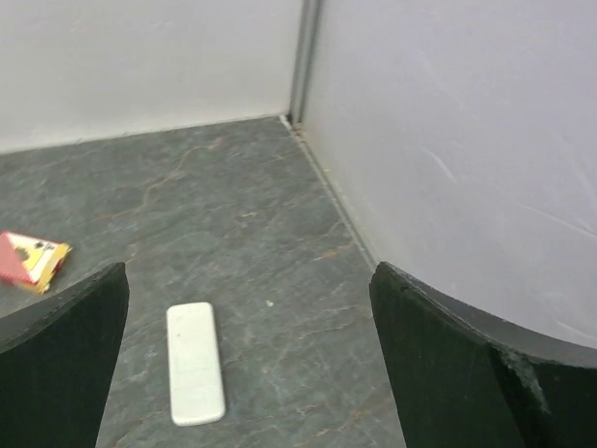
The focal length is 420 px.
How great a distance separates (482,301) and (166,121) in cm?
56.2

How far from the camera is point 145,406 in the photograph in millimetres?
418

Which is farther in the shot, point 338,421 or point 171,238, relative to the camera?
point 171,238

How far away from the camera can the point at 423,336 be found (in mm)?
107

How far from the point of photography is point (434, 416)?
10.1 centimetres

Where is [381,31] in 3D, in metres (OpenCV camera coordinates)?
(0.101, -0.238, 0.530)

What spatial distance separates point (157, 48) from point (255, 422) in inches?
21.62

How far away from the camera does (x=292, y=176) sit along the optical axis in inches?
26.61

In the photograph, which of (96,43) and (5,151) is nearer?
(96,43)

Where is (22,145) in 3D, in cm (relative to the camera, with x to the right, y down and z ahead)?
(-45.4, -12.9, 64.3)

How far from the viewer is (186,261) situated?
1.779 ft

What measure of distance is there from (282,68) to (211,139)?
7.10 inches

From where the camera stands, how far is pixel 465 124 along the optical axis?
16.94 inches

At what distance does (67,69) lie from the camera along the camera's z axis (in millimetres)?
601

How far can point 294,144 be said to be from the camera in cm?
73.1

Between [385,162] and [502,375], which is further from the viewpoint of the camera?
[385,162]

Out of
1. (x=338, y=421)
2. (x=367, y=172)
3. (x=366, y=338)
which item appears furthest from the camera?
(x=367, y=172)

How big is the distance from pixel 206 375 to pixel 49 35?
1.693ft

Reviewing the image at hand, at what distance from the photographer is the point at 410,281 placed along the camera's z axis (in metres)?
0.12

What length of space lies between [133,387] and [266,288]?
7.60 inches

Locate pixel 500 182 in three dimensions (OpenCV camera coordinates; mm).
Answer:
(184, -38, 404)

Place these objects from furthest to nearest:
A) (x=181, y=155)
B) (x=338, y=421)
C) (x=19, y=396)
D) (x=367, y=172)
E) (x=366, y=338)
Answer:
(x=181, y=155), (x=367, y=172), (x=366, y=338), (x=338, y=421), (x=19, y=396)

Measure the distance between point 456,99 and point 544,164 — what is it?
0.376 ft
